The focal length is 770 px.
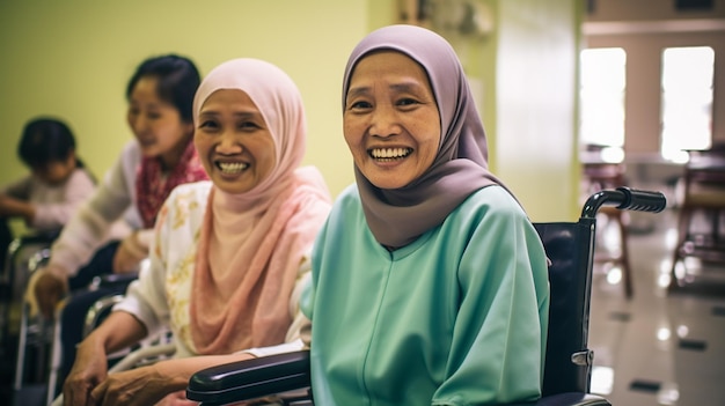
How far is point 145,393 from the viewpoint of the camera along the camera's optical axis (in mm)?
1547

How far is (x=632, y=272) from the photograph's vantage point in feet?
21.1

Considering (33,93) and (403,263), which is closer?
(403,263)

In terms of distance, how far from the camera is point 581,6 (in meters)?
5.67

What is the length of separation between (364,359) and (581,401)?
368 mm

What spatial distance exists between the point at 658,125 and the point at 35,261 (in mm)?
10609

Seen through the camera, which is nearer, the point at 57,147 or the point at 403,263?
the point at 403,263

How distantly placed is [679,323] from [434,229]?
12.4 ft

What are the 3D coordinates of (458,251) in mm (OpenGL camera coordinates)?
(155, -79, -1247)

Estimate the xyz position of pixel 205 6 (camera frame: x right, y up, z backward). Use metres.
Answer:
(-0.49, 0.61, -2.38)

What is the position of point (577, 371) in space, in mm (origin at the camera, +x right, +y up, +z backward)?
(364, -286, -1298)

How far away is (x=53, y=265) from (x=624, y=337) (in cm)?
304

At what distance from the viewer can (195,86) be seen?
2.28 meters

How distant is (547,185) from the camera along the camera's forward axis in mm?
4184

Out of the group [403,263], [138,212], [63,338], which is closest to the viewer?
[403,263]

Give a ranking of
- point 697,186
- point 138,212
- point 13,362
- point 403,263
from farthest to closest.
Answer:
1. point 697,186
2. point 13,362
3. point 138,212
4. point 403,263

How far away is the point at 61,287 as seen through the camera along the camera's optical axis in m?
2.65

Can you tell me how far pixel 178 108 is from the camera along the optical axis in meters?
2.32

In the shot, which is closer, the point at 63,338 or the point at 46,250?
the point at 63,338

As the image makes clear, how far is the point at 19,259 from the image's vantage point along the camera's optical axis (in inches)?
111

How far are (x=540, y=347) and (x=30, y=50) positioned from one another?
224 centimetres

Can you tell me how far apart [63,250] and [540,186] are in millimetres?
2382

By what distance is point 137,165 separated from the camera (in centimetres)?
251
